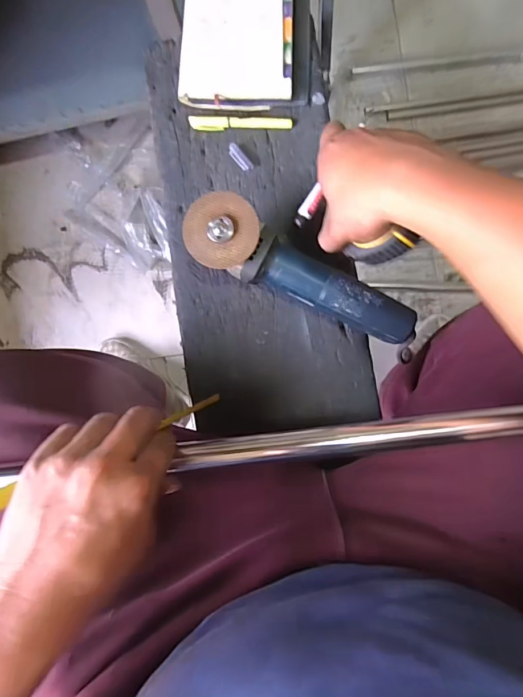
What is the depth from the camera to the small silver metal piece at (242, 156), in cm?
57.5
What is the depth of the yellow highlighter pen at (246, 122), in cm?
57.4
